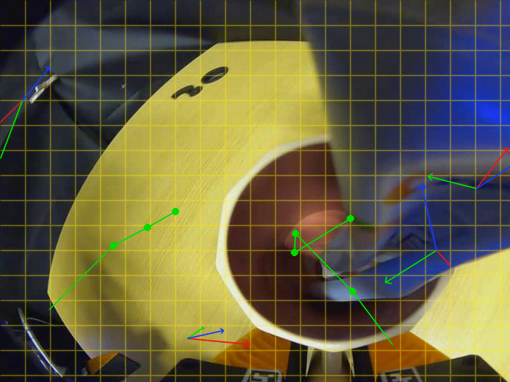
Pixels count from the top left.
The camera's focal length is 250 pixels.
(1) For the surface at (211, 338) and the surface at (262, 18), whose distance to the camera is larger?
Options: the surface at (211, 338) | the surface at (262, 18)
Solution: the surface at (262, 18)
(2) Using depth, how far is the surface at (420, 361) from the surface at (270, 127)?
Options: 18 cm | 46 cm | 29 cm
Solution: 29 cm
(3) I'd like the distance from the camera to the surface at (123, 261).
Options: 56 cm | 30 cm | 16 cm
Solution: 30 cm
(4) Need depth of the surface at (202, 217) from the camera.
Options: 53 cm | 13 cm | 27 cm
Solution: 27 cm
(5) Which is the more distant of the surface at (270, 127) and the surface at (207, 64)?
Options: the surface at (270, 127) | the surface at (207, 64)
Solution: the surface at (207, 64)
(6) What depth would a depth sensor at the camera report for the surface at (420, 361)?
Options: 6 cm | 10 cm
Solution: 6 cm
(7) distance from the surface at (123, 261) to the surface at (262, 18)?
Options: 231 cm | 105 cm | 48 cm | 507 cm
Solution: 48 cm
